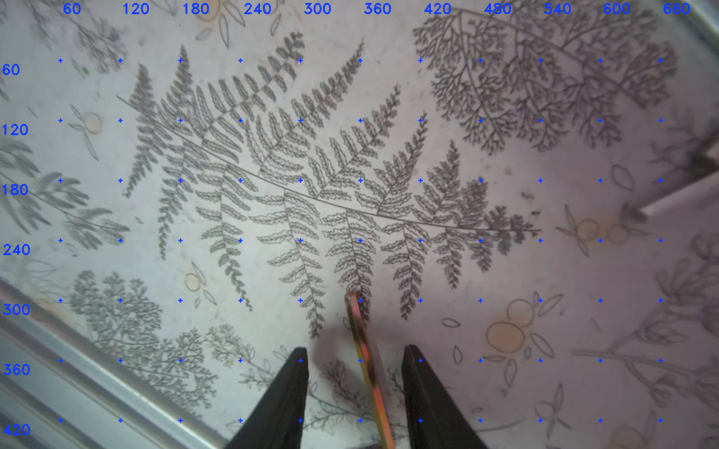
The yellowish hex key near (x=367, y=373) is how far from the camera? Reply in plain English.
The estimated depth of the yellowish hex key near (x=367, y=373) from the camera is 0.098 metres.

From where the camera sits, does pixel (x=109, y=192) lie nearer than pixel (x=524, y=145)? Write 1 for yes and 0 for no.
0

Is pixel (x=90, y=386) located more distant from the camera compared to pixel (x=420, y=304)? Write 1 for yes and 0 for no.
1

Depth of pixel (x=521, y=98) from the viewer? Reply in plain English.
By my estimate, pixel (x=521, y=98) is 0.080 metres from the camera.

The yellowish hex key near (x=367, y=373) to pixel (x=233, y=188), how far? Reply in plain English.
A string stretched from the yellowish hex key near (x=367, y=373) to pixel (x=233, y=188) would measure 0.085 metres.

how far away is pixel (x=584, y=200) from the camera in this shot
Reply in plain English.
The z-distance from the camera to pixel (x=584, y=200) is 0.082 metres.

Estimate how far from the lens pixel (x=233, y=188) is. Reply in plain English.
The camera sees pixel (x=233, y=188) at a depth of 0.099 metres.

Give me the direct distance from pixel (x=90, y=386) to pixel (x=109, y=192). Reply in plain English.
Pixel (x=90, y=386) and pixel (x=109, y=192) are 0.092 metres apart.

